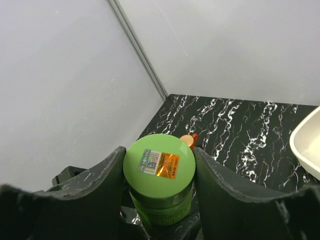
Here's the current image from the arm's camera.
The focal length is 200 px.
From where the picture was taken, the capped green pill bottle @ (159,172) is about 4.9 inches away.
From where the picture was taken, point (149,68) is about 37.6 inches away.
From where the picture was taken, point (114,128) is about 34.6 inches away.
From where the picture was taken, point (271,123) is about 27.3 inches away.
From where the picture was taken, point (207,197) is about 4.0 inches away.
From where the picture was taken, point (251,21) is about 22.4 inches away.
